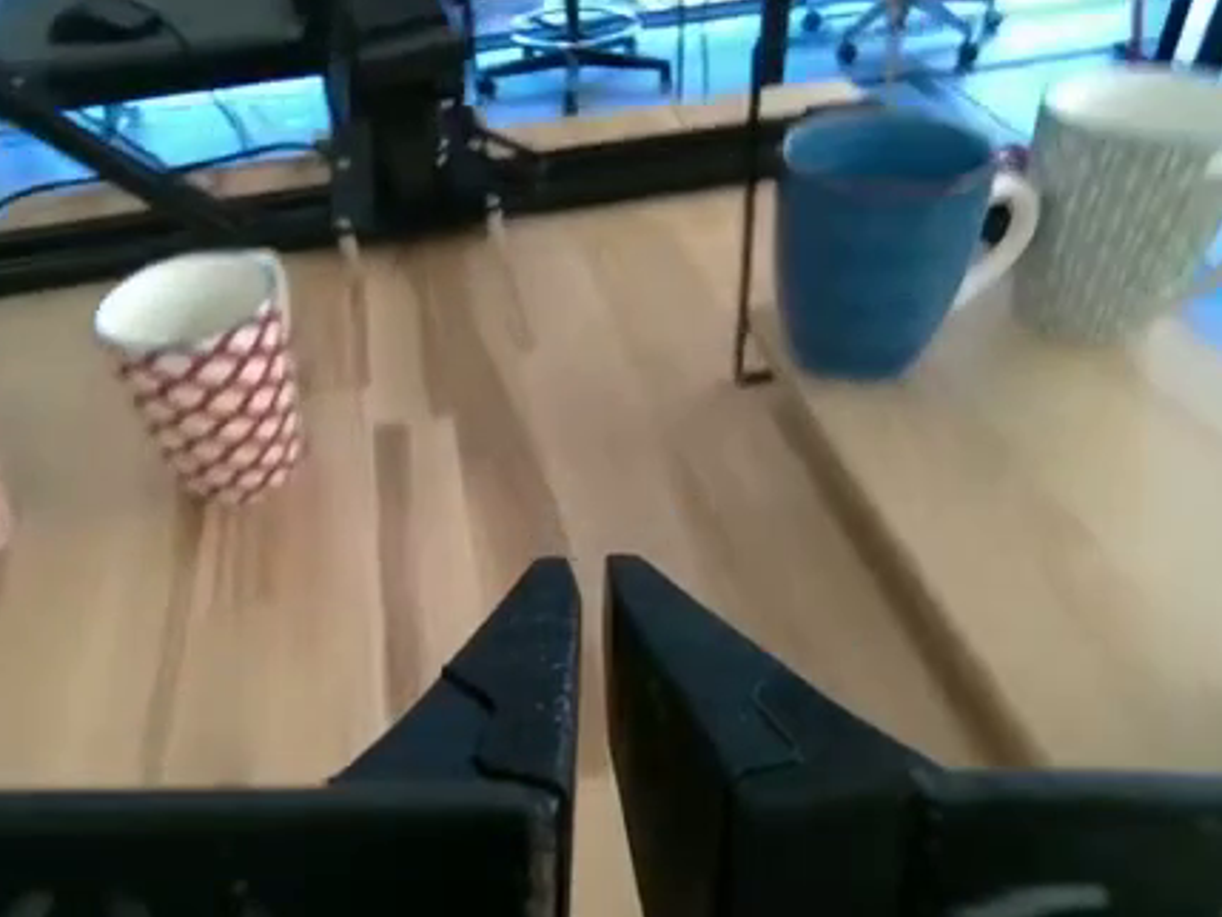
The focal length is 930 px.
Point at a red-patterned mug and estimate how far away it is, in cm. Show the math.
Position in the image: (175, 306)
Opposite edges: (185, 254), (212, 498)
Size in the image = √((212 − 185)² + (498 − 254)²) = 245 px
Real size ≈ 12.2 cm
Depth = focal length × real size / size in the image = 930 × 12.2 / 245 = 46.3 cm
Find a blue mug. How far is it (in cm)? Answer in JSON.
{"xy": [890, 234], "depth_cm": 36.5}
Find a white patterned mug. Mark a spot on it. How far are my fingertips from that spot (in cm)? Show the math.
Where the fingertips would meet: at (593, 594), depth ≈ 10.9 cm
White patterned mug: at (1149, 138), depth ≈ 36.5 cm
Forward = object depth − fingertip depth = 36.5 − 10.9 = 25.6 cm
Right of the fingertips ≈ 24.6 cm
Down from the fingertips ≈ -13.7 cm
Straight-line distance = √(forward² + right² + down²) = √(25.6² + 24.6² + (-13.7)²) = 38.1 cm
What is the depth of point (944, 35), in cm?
331.4
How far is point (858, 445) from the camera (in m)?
0.398
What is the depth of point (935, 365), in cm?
43.3
